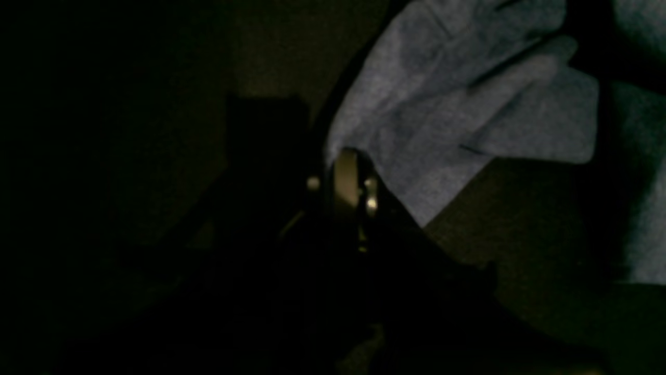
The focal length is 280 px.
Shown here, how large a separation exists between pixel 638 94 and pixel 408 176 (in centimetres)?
9.6

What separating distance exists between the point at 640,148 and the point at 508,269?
0.227ft

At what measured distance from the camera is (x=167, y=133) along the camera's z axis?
13.7 centimetres

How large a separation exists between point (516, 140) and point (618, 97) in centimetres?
4.5

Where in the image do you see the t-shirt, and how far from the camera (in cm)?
(457,103), 11.4 cm

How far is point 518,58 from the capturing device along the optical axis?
114mm

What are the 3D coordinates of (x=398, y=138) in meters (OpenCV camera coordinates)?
(0.025, -0.021, 0.117)

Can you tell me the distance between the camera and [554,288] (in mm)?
116

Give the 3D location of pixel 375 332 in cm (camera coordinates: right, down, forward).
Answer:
(1.6, 6.2, 12.3)

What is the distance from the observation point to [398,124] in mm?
117

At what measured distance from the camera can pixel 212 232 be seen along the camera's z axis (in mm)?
132

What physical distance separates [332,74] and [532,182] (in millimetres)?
99

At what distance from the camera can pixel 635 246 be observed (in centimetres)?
11.2

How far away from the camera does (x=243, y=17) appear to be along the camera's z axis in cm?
13.5

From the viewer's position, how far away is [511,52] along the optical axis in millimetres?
114
